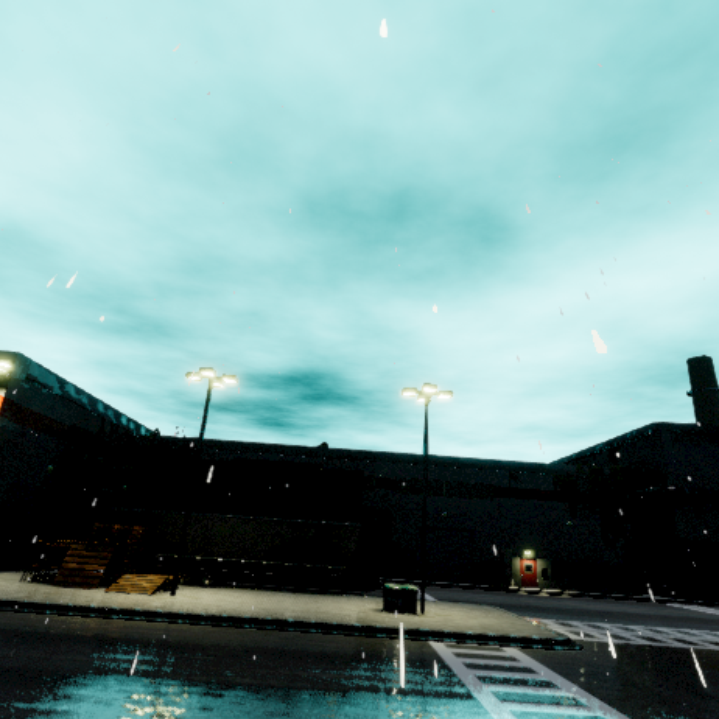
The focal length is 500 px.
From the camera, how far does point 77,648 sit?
12366mm

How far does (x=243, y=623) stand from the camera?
17.0m

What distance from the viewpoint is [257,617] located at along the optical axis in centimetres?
1719

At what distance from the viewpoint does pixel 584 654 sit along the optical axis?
16303 mm

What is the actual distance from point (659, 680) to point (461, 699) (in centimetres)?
672

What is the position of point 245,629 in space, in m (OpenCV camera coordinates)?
(-3.74, 8.90, 16.43)

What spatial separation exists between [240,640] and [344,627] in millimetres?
3894

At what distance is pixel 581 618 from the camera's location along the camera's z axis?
26.2m

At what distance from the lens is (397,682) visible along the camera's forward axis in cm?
1133

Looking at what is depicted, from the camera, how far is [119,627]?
15.2 meters

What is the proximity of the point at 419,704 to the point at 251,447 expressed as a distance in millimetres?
38914

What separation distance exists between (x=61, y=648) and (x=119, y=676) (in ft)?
10.2

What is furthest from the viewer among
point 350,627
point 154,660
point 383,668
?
point 350,627

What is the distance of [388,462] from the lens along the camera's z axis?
46.9m

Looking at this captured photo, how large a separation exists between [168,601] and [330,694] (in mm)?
12115

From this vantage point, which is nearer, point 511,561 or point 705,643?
point 705,643

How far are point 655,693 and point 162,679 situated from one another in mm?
11346

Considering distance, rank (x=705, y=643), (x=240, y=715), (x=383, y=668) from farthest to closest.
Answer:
(x=705, y=643)
(x=383, y=668)
(x=240, y=715)

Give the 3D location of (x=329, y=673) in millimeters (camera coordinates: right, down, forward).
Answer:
(-702, 7359, 11717)

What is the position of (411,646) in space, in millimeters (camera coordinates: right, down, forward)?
(1626, 8956, 15555)

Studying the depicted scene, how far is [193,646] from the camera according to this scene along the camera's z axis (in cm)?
1343

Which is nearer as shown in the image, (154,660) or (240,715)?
(240,715)
